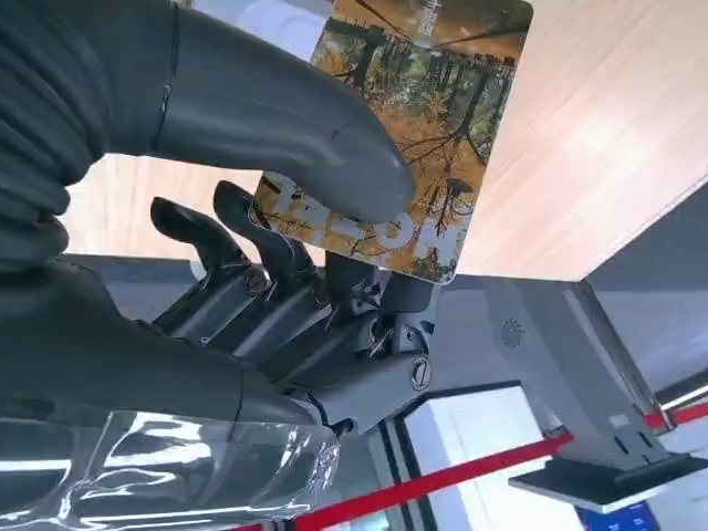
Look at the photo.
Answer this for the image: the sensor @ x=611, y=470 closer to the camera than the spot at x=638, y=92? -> No.
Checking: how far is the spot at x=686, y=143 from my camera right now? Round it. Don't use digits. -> Forty-four centimetres.
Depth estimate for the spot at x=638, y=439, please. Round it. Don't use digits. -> One hundred twenty centimetres.
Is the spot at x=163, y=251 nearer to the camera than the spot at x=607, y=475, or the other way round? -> The spot at x=163, y=251.
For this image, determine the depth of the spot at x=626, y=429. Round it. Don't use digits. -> One hundred twenty-two centimetres.
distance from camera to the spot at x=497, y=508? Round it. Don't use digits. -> Three hundred twenty centimetres.
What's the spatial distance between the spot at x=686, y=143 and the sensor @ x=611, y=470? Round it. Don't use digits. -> One hundred centimetres.
